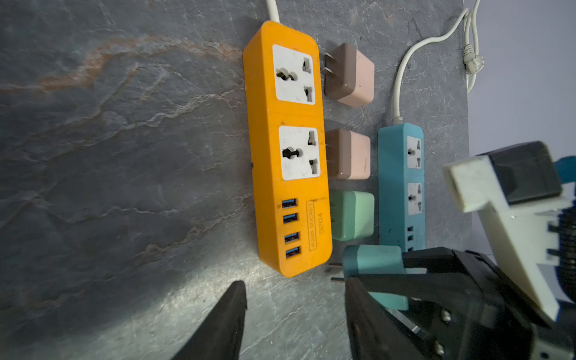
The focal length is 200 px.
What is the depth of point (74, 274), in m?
0.10
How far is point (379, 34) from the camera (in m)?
0.25
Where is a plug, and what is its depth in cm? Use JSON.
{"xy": [349, 70], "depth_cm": 18.0}
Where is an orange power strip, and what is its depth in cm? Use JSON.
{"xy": [280, 56], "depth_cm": 13.4}
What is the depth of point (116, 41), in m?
0.11
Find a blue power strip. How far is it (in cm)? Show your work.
Pixel: (400, 139)
Opposite edges: (378, 187), (424, 187)
Size in the image = 424 - 378 = 46 px
Real size: about 5.5 cm
Distance = focal length * real size / size in the image = 200 * 5.5 / 46 = 23.9 cm
